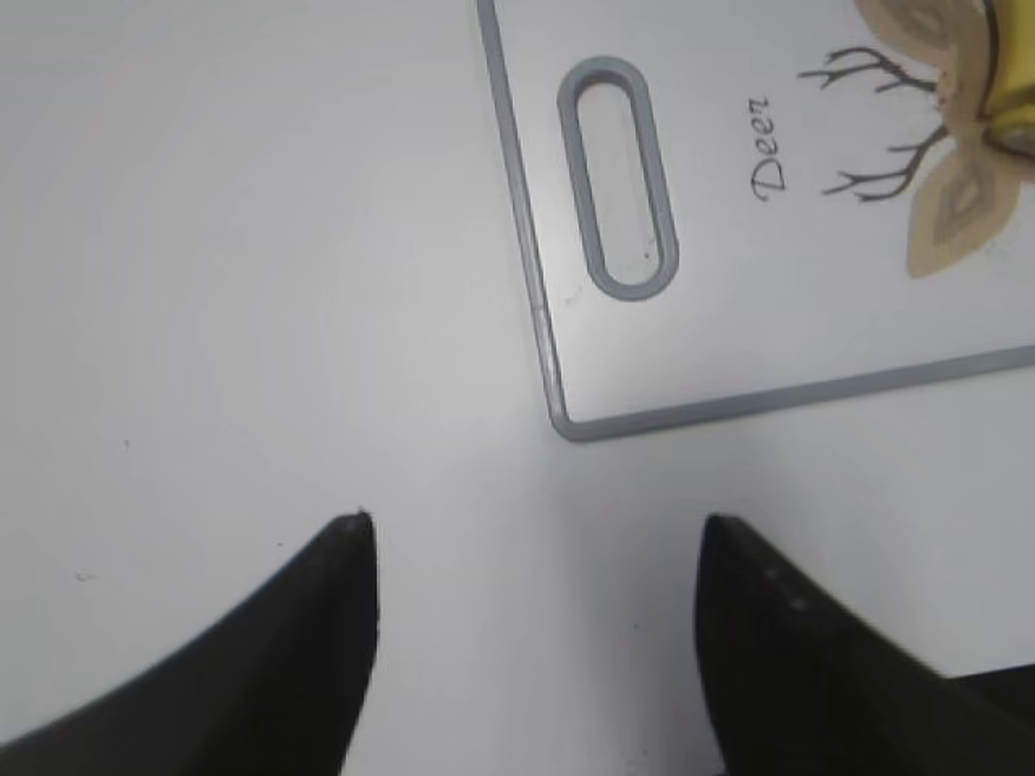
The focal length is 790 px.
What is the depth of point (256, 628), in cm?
8.6
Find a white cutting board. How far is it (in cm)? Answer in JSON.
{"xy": [793, 291], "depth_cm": 34.1}
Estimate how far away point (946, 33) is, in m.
0.341
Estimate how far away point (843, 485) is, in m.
0.341
